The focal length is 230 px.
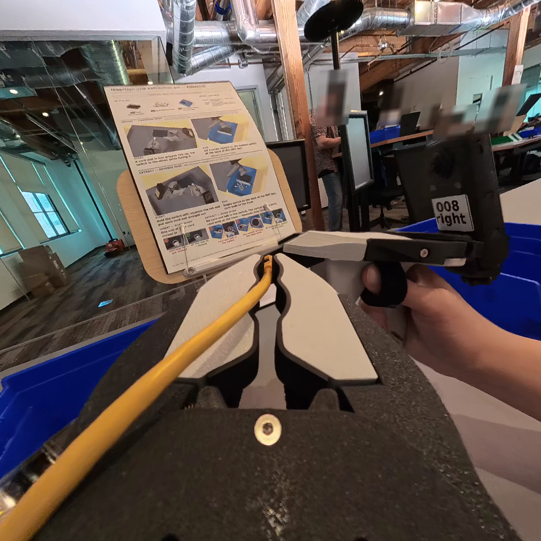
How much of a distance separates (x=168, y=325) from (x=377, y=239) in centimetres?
13.4

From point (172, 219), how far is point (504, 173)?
5.868 metres

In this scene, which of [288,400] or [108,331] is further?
[108,331]

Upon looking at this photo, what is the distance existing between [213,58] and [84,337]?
3627 mm

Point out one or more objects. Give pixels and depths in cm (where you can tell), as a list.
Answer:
- yellow ethernet cord (187, 342)
- instruction sheet (196, 175): 46.1 cm
- blue bin (38, 404): 30.6 cm

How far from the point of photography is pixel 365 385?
6.3 cm

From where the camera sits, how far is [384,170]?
9.492 feet

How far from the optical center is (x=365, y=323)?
0.082 meters

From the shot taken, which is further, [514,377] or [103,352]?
[103,352]

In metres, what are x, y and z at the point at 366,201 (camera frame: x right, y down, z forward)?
(1.086, -0.785, 2.577)

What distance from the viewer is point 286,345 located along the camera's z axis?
0.073 m

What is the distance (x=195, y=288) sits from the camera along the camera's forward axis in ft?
8.689

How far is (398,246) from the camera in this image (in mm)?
149

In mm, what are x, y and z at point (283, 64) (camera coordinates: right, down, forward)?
(150, -2410, 2661)

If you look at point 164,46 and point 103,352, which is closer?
point 103,352

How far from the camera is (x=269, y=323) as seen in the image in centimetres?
46.1

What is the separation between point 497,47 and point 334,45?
251.69 inches

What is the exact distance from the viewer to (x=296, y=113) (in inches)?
109.92
